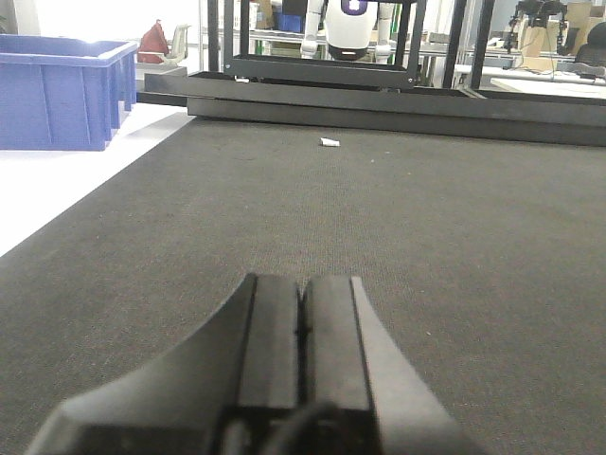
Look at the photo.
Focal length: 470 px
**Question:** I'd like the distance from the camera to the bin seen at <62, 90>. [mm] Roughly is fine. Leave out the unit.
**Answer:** 813

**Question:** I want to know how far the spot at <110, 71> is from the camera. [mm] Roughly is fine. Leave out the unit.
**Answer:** 896

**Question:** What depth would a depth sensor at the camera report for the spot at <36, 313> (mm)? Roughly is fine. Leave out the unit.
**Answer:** 346

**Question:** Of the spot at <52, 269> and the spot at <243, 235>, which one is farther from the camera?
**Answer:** spot at <243, 235>

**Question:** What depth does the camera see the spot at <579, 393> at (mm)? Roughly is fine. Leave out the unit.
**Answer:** 298

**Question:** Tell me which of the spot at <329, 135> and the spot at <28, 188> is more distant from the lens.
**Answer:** spot at <329, 135>

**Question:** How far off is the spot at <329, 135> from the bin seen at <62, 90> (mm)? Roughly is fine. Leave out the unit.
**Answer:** 484

